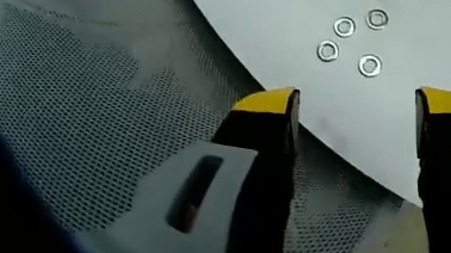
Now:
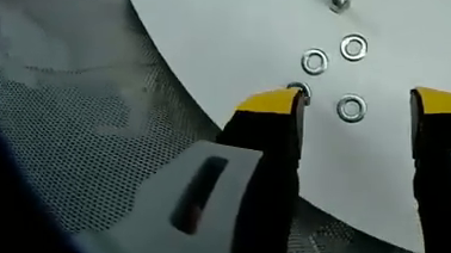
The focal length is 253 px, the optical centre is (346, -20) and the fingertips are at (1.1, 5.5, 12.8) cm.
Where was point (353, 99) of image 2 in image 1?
[372, 59]
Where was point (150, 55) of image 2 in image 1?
[184, 14]
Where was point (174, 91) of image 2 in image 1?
[203, 48]
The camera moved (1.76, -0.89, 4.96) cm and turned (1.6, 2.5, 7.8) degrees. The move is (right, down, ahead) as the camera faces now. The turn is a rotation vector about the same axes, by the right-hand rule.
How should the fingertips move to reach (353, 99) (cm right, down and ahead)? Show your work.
Same point in image 1: (372, 59)
Lens distortion: too large to triangulate
Depth ≈ 15.3 cm
Right of the camera ≈ 0.5 cm
Down from the camera ≈ 7.8 cm
From the fingertips = (right, down, depth) − fingertips = (0.5, 7.8, 15.3) − (1.1, 5.5, 12.8) = (-0.6, 2.3, 2.5) cm
Between the fingers? no
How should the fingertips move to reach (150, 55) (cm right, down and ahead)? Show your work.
Same point in image 1: (184, 14)
Lens distortion: too large to triangulate
Depth ≈ 21.0 cm
Right of the camera ≈ -21.9 cm
Down from the camera ≈ 8.4 cm
From the fingertips = (right, down, depth) − fingertips = (-21.9, 8.4, 21.0) − (1.1, 5.5, 12.8) = (-23.0, 2.9, 8.2) cm
Between the fingers? no
